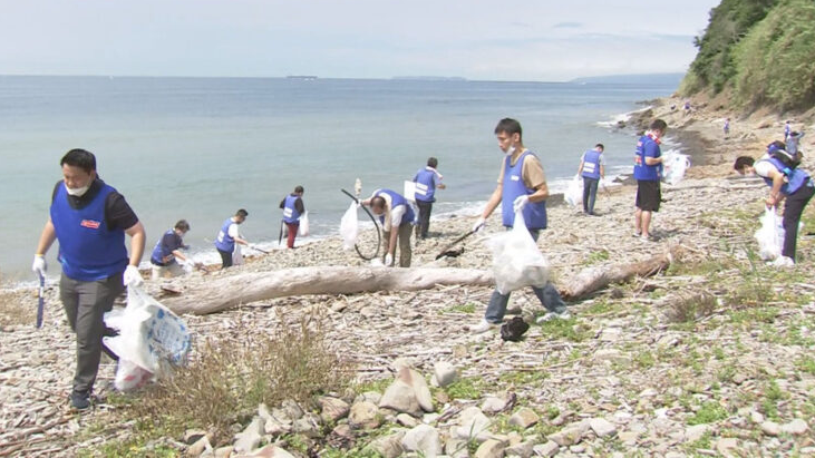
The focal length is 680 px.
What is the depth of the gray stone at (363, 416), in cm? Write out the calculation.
Endpoints: (348, 416), (382, 416)
Physical size ~ 22.7 cm
Apparent size = 382 - 348 = 34 px
Distance = focal length * physical size / apparent size = 680 * 22.7 / 34 = 454.0 cm
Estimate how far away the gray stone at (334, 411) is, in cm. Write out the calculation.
Endpoints: (320, 409), (350, 409)
Physical size ~ 19.9 cm
Apparent size = 350 - 320 = 30 px
Distance = focal length * physical size / apparent size = 680 * 19.9 / 30 = 451.1 cm
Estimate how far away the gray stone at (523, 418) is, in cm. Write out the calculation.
Endpoints: (508, 419), (539, 419)
Physical size ~ 19.7 cm
Apparent size = 539 - 508 = 31 px
Distance = focal length * physical size / apparent size = 680 * 19.7 / 31 = 432.1 cm
